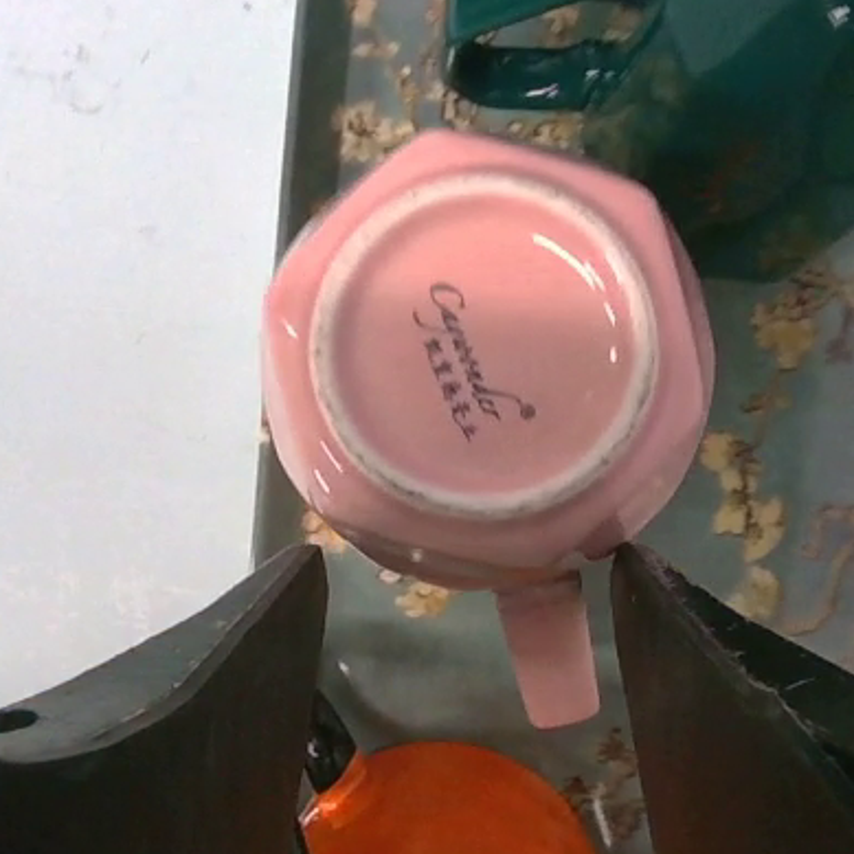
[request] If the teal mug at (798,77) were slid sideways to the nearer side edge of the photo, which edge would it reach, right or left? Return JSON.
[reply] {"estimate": "right"}
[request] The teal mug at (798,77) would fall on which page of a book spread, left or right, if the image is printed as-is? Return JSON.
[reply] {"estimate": "right"}
